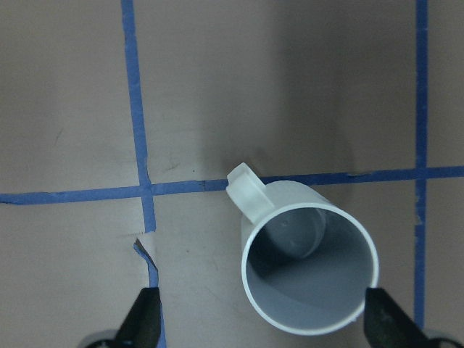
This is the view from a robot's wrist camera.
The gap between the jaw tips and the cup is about 5.5 inches.
